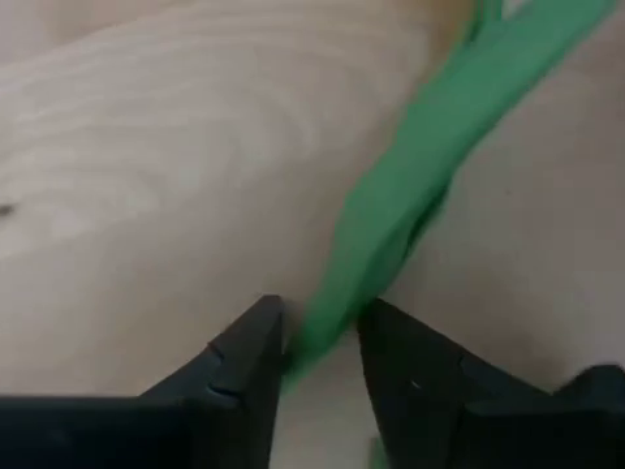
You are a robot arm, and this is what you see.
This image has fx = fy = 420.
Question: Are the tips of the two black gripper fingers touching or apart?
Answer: Apart

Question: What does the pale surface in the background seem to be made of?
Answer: Light-coloured wood

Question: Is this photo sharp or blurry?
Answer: The photo is blurry, with soft edges throughout.

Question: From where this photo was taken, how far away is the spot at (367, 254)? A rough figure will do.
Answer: 105 mm.

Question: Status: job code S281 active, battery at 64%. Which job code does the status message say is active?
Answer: The active job code is S281.

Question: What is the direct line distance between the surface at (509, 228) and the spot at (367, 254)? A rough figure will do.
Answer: That's roughly 38 mm.

